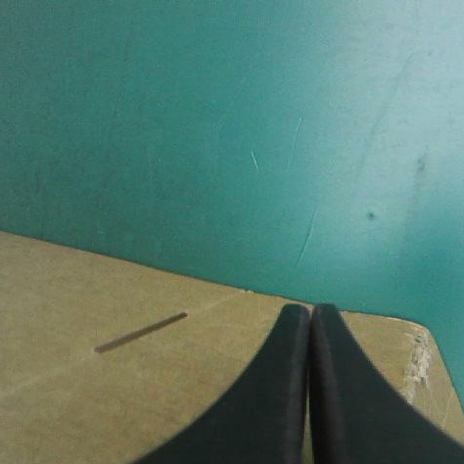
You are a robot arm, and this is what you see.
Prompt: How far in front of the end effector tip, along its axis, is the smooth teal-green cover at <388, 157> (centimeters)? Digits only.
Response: 14.9

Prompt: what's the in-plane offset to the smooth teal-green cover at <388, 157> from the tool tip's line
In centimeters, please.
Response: 4.3 right, 0.9 up

